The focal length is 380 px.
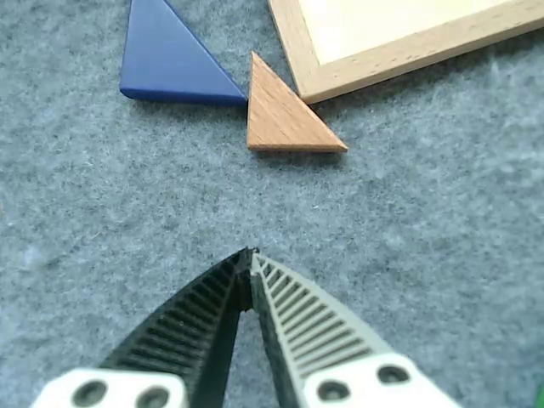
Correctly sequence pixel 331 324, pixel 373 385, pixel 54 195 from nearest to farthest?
pixel 373 385 → pixel 331 324 → pixel 54 195

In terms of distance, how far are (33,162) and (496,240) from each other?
0.560 ft

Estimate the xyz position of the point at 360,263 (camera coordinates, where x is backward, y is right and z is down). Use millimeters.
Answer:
(-131, 30, 20)

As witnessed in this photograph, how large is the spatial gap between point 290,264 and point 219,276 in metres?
0.028

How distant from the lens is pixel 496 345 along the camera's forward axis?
0.124 metres

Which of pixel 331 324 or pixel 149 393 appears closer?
pixel 149 393

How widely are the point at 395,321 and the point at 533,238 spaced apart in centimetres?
5.2

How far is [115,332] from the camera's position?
141mm

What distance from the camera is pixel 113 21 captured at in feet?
0.498

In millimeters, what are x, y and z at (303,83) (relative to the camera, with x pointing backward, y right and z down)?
(-130, 11, -41)

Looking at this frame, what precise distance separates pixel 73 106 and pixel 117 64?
24mm

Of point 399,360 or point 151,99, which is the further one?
point 151,99

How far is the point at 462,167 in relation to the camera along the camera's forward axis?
129 mm

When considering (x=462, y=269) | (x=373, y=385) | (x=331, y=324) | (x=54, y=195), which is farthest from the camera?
(x=54, y=195)

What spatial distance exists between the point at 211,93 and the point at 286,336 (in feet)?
0.283

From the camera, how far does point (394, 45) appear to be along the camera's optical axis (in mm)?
128

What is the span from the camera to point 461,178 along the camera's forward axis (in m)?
0.129

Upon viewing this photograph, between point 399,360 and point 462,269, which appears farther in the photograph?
point 462,269

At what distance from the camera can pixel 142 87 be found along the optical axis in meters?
0.138

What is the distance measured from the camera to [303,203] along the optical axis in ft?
0.444

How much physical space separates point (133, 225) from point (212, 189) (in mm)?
33

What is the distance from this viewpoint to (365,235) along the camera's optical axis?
0.431ft

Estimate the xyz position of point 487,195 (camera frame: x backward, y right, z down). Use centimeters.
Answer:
(-12.7, 7.1, -0.3)
